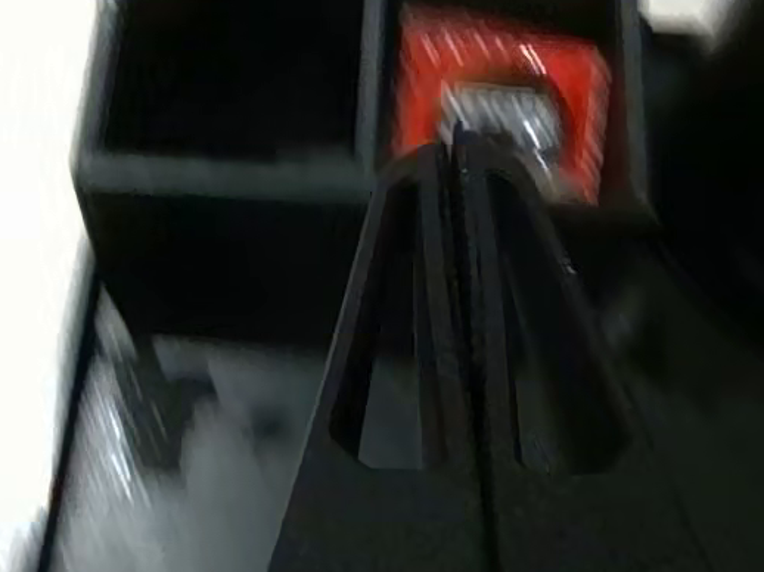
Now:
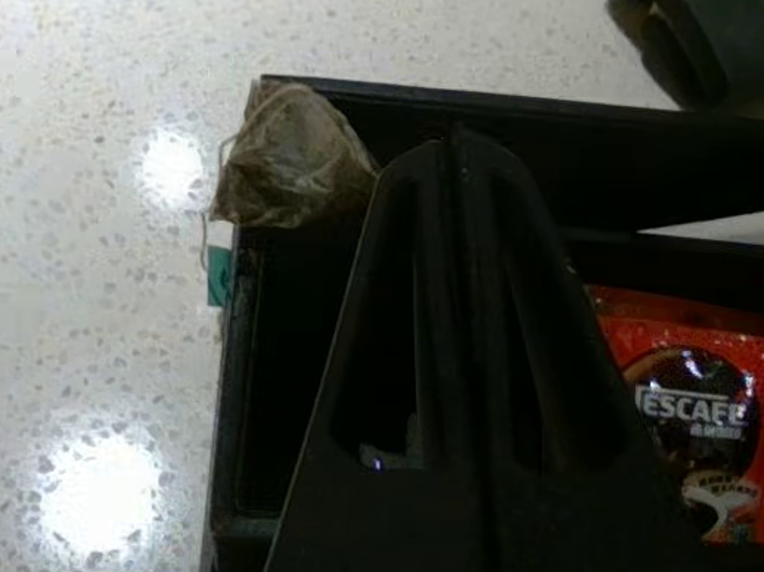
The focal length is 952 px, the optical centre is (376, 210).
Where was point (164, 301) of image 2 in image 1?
[67, 76]
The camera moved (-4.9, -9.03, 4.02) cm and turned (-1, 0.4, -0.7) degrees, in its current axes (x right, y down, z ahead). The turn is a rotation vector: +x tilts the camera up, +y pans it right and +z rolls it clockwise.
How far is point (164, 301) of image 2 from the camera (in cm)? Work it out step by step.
In image 1: (67, 76)
Lens distortion: small
Without the rotation = (67, 76) rotated by (1, -0.4, 0.7) degrees = (61, 55)
Shift in y = 55 - 301 = -246 px
Pixels from centre = 55 - 210 = -155 px
Depth = (focal length * move down - pixels from centre * move ahead) / shift = (952 * (-9.03) - (-155) * 4.02) / (-246) = (-8596.56 - (-623.1)) / (-246) = -7973.46 / (-246) = 32.4 cm
